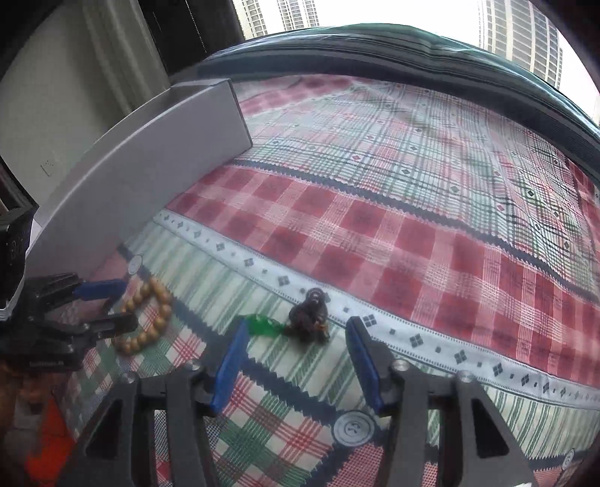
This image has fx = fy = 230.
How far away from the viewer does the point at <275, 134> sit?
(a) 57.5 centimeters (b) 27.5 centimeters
(b) 27.5 centimeters
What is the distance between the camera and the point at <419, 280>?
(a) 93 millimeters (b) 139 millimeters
(b) 139 millimeters
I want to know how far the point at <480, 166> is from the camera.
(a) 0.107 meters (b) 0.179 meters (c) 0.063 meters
(b) 0.179 meters
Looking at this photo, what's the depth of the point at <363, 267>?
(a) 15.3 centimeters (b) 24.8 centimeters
(a) 15.3 centimeters
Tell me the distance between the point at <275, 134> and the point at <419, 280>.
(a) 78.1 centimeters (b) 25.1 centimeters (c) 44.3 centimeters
(b) 25.1 centimeters
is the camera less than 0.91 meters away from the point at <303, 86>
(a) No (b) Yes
(b) Yes
